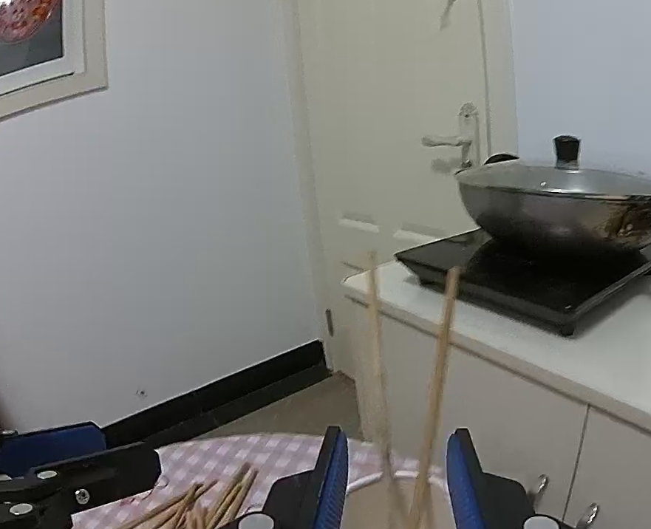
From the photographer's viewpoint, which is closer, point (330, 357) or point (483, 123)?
point (483, 123)

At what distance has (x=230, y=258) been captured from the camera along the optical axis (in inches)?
65.61

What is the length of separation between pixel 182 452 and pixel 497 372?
0.341 metres

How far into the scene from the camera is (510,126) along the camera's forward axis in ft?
2.887

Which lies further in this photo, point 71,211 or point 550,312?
point 71,211

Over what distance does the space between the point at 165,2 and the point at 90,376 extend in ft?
4.360

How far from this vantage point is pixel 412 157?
117.4 cm

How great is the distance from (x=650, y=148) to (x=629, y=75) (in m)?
0.136

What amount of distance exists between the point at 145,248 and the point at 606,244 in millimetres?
1413

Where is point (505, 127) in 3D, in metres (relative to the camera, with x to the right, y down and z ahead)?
(0.369, -0.301, 0.887)

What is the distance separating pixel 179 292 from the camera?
62.79 inches

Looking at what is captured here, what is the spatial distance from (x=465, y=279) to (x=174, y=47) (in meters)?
1.374

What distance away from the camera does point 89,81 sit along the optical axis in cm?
129.7

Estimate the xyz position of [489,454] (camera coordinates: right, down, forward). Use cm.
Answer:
(18.4, 21.5, 46.5)

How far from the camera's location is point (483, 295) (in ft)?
1.633

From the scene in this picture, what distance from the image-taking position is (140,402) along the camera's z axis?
5.176 feet

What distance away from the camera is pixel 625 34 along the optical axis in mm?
600

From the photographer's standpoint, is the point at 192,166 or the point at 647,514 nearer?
the point at 647,514

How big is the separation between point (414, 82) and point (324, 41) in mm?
461

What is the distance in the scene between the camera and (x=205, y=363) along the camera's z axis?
5.550 feet

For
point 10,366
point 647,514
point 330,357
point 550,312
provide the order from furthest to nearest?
point 330,357 → point 10,366 → point 550,312 → point 647,514

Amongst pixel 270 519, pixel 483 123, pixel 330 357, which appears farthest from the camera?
pixel 330 357

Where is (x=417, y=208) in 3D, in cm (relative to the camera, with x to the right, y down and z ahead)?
(24.5, -15.3, 121.4)
